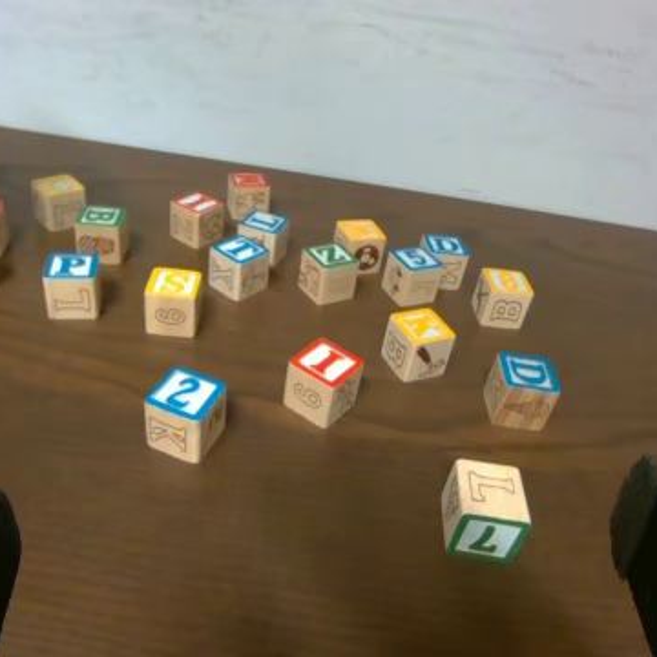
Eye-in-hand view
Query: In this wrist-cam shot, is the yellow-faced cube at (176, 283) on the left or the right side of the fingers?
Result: Left, no doubt.
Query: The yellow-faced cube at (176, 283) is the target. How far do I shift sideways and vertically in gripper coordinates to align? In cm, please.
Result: Shift 8.2 centimetres left and 5.3 centimetres down.
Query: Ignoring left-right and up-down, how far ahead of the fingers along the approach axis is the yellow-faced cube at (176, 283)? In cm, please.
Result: Looks like 26.0 centimetres.
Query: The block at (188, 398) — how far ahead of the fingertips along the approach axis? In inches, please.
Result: Something like 6.6 inches.
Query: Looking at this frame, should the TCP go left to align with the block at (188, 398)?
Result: Yes.
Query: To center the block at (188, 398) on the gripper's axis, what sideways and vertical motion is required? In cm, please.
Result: You'd move 5.8 centimetres left and 7.6 centimetres down.
